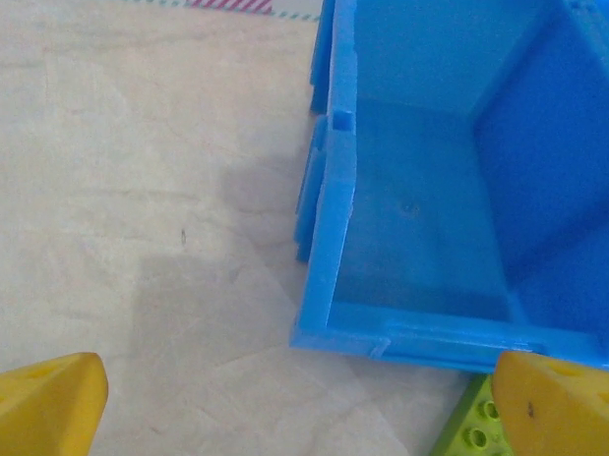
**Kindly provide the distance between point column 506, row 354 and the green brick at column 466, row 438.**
roughly 12 cm

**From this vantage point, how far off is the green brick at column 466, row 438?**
roughly 18 cm

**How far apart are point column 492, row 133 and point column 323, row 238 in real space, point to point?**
roughly 22 cm

